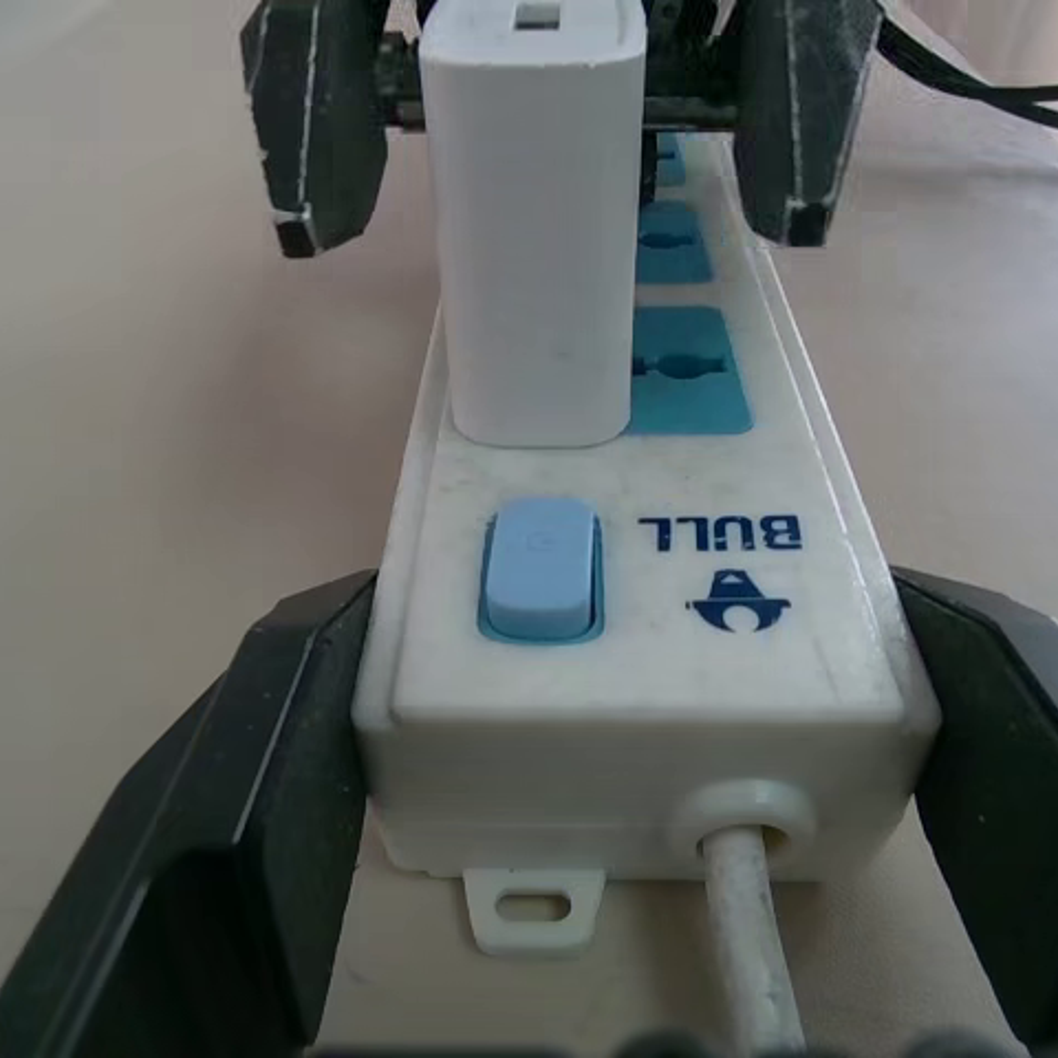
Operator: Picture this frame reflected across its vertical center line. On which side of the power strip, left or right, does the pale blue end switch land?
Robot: Right.
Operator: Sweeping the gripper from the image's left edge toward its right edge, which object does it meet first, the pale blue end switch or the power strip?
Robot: The pale blue end switch.
